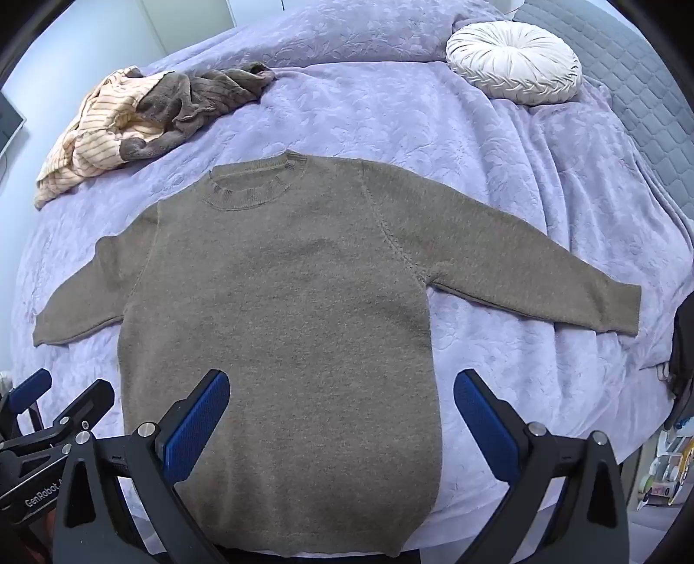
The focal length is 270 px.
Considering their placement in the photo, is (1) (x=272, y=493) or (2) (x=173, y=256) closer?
(1) (x=272, y=493)

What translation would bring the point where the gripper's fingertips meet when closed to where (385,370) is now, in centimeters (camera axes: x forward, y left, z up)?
(12.9, -4.4, -4.1)

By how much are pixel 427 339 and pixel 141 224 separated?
444mm

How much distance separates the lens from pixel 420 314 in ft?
0.894

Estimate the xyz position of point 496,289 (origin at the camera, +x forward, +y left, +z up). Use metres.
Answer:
(0.268, -0.178, 0.005)

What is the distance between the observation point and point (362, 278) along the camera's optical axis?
0.290 m

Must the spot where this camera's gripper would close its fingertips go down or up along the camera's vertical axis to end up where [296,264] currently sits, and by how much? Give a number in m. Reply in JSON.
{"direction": "up", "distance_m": 0.069}

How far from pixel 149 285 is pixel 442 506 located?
1.454 feet

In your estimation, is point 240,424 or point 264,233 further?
point 264,233

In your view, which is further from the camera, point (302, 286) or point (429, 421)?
point (302, 286)

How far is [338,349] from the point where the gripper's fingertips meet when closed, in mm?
142

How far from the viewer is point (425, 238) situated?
0.294 metres

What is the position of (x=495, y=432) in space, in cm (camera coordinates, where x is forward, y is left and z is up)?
(7.3, -5.4, -4.8)

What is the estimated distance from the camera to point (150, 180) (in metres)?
0.354

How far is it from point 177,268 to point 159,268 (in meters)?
0.034

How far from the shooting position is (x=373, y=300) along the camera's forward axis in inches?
11.13

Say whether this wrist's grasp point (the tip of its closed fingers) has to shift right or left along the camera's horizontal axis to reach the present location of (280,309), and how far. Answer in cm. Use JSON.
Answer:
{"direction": "left", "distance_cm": 6.5}

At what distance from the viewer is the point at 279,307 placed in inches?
10.87

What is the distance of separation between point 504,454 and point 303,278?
0.839ft

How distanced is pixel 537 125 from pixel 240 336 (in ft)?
1.846

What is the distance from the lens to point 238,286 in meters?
0.283

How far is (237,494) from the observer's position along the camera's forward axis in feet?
0.644

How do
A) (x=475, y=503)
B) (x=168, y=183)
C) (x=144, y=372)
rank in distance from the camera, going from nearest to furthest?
(x=475, y=503) → (x=144, y=372) → (x=168, y=183)

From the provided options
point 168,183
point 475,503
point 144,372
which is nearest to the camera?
point 475,503

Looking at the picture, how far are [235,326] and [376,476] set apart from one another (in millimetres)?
212

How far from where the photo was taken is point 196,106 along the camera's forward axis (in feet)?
1.134

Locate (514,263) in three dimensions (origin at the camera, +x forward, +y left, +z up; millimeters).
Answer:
(272, -209, 36)
